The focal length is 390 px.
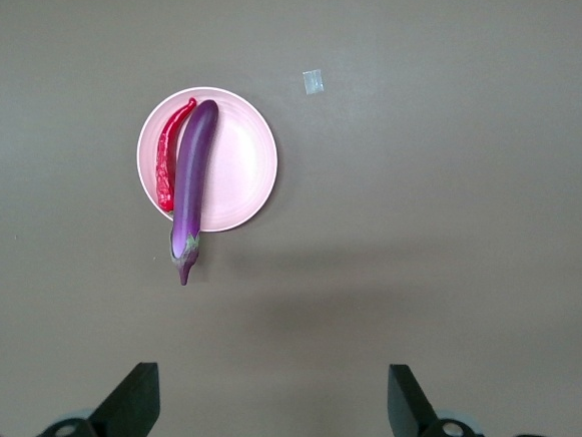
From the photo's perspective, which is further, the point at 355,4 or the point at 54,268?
the point at 54,268

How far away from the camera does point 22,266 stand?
0.613m

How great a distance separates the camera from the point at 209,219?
56.2cm

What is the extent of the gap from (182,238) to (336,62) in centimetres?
31.4

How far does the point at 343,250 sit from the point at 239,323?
194 mm

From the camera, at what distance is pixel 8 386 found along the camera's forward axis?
2.123 ft

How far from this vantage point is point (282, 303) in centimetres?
58.3

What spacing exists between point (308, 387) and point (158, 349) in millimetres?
243

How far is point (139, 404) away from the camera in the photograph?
0.132 m

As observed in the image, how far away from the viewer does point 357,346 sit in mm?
582

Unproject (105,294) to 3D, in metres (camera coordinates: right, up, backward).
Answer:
(-0.289, -0.118, -0.607)

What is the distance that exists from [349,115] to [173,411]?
0.538 meters

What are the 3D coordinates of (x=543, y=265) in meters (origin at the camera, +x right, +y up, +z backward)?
(0.360, -0.066, -0.540)

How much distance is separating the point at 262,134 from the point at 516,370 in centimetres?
51.0

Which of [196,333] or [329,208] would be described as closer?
[329,208]

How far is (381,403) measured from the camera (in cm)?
59.1

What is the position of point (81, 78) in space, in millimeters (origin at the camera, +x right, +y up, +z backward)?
(-300, 200, -563)

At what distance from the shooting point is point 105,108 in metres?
0.567

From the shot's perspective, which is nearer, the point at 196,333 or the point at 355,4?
the point at 355,4

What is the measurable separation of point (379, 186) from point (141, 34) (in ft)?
1.293

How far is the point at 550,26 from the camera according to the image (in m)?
0.497
